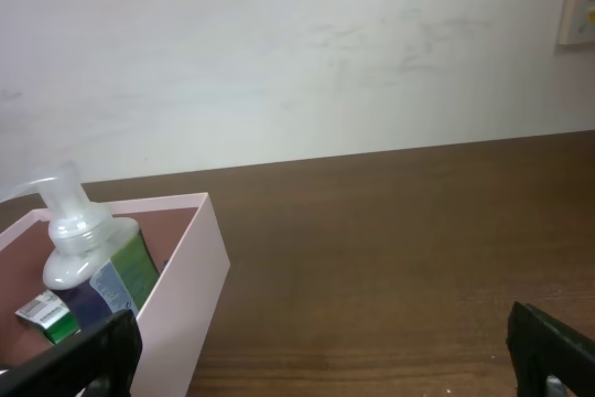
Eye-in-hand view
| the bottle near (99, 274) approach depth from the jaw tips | 13.8 cm. |
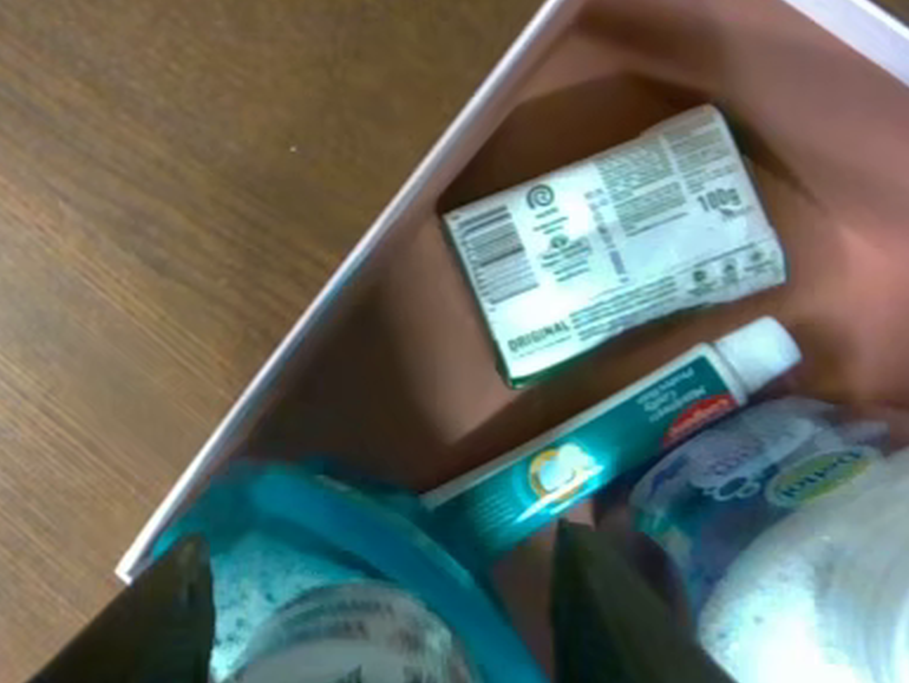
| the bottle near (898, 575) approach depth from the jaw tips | 2.2 cm. |
